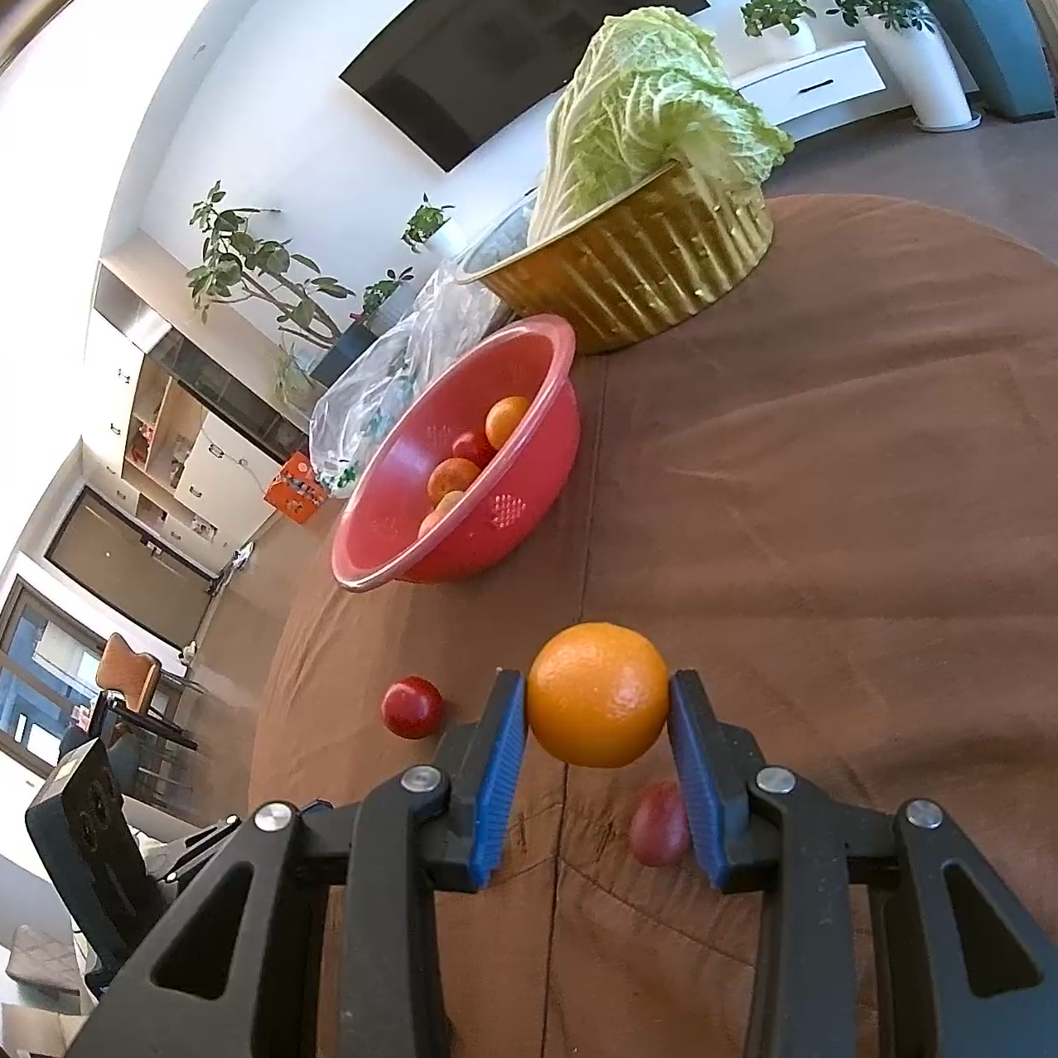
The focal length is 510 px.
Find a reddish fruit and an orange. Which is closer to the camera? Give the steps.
Reddish fruit: pixel (412, 704), depth ≈ 21.8 cm
Orange: pixel (596, 689), depth ≈ 11.2 cm
Compare the depths: 11.2 < 21.8
Answer: orange
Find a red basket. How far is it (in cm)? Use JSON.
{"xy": [379, 547], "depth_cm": 29.9}
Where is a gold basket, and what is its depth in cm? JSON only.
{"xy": [678, 240], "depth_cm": 24.7}
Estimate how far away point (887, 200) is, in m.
0.234
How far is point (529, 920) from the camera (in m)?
0.143
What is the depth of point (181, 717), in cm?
313.7
